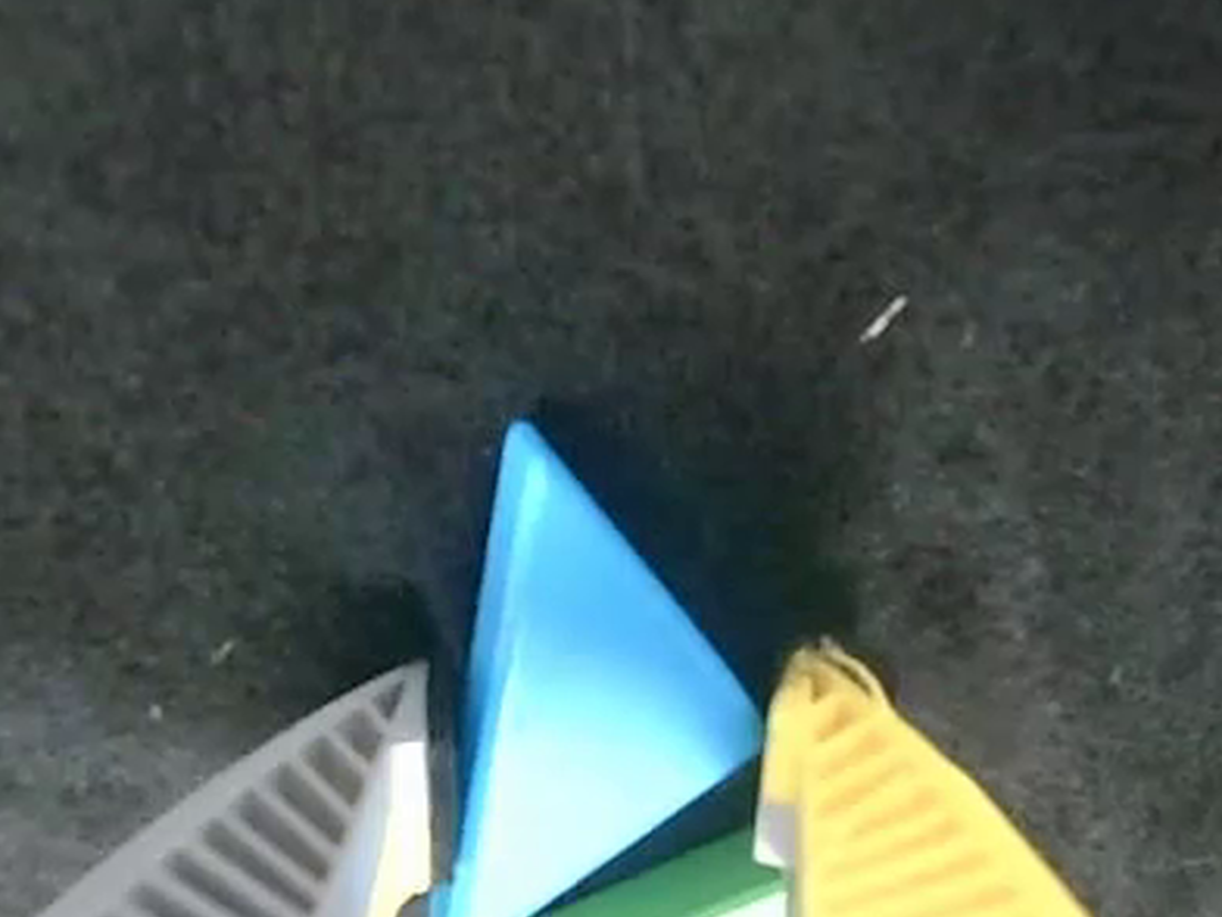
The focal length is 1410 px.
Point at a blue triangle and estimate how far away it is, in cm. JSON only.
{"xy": [603, 715], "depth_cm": 11.0}
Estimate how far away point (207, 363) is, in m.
0.10
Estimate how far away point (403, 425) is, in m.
0.11
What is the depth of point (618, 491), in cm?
11.1
